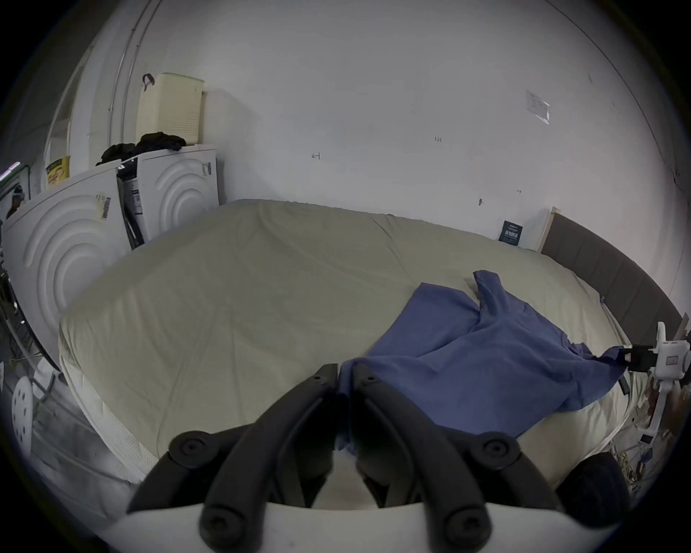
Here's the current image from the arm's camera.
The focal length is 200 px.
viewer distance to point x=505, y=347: 0.26m
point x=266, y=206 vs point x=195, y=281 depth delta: 0.52m
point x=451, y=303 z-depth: 0.39m
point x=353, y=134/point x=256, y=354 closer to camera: point x=256, y=354
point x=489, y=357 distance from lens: 0.25m
